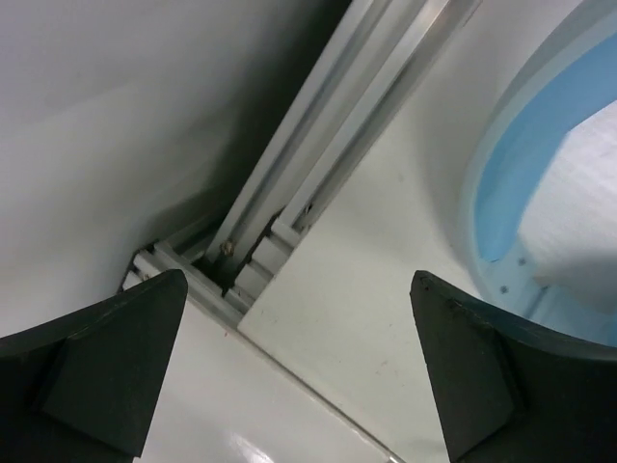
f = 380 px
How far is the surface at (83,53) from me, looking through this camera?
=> ~14.8 centimetres
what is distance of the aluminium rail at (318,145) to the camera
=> ~24.8 centimetres
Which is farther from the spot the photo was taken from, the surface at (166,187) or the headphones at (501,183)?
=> the surface at (166,187)
